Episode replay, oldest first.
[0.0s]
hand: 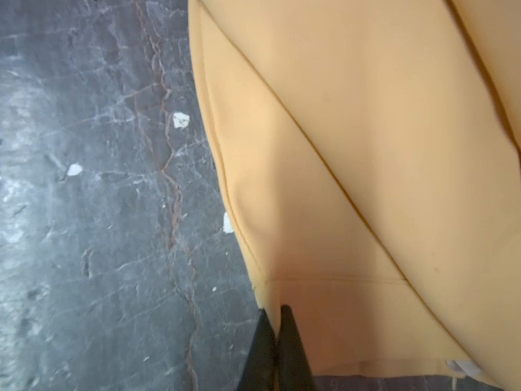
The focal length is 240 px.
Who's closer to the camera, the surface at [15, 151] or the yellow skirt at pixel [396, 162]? Of the surface at [15, 151] and the yellow skirt at pixel [396, 162], nearest the camera position is the surface at [15, 151].
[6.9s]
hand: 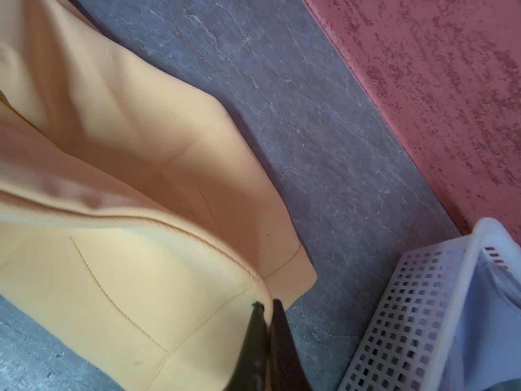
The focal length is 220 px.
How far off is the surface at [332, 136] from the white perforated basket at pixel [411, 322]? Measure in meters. The estimated distance from the surface at [332, 136] to the white perforated basket at pixel [411, 322] is 0.218 meters.
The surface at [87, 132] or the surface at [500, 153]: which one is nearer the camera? Comparing the surface at [87, 132] and the surface at [500, 153], the smaller distance from the camera belongs to the surface at [87, 132].
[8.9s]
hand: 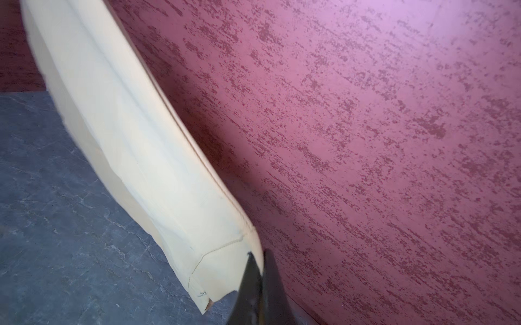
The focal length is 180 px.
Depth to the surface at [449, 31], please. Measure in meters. The camera is separated from the surface at [449, 31] by 0.222 meters.
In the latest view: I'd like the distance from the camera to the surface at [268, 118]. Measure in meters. The surface at [268, 118] is at a depth of 0.348 meters.
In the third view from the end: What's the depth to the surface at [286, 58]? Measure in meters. The surface at [286, 58] is at a depth of 0.109 meters.
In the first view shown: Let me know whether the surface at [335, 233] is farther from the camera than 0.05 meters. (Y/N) Y.
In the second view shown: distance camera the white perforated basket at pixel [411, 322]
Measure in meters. The z-distance from the camera to the white perforated basket at pixel [411, 322] is 0.223 meters.
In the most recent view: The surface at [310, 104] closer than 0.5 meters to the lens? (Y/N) Y.
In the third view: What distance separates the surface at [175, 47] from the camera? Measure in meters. From where the picture was taken, the surface at [175, 47] is about 0.380 meters away.
